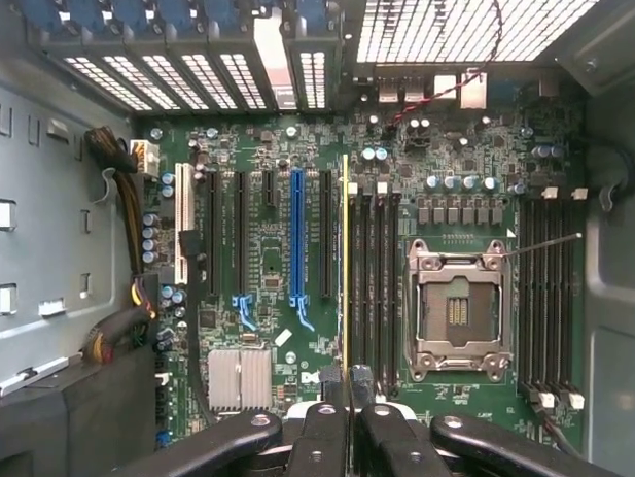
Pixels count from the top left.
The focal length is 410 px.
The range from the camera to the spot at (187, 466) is 8.0 cm.
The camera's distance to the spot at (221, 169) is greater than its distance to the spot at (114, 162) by 5.8 cm.
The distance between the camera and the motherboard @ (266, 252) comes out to 29.8 cm.
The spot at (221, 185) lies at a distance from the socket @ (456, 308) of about 19.2 cm.
